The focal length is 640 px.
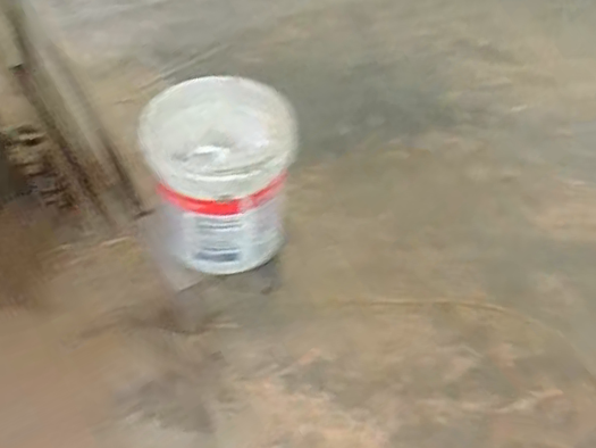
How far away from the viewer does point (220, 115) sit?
140.2 centimetres

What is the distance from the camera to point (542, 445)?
1375 millimetres

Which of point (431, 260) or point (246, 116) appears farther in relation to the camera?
point (431, 260)

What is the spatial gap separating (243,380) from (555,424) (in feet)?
2.32

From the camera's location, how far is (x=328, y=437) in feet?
4.56

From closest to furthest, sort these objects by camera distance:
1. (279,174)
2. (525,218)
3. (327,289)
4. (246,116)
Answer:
1. (279,174)
2. (246,116)
3. (327,289)
4. (525,218)

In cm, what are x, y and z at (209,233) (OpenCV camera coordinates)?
(-18.2, 2.0, 132.1)

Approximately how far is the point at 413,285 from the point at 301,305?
0.30m

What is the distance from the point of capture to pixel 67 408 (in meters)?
1.66

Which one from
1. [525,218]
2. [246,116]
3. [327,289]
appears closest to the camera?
[246,116]

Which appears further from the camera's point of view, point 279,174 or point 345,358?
point 345,358

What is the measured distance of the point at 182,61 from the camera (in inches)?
102.84

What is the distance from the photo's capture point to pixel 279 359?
149.9 cm

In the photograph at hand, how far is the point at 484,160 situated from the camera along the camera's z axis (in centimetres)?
207.9

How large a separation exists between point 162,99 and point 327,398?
0.75 m

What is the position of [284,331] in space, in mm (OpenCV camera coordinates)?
(-33, 261, 1556)

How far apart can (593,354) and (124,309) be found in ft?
3.80

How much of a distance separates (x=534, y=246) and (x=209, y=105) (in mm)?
1011

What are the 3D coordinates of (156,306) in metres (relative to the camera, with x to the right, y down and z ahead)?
(-0.343, 0.199, 1.557)

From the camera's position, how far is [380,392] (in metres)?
1.43

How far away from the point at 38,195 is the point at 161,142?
0.69m

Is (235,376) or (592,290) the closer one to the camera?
(235,376)

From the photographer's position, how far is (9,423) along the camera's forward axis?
1701 millimetres
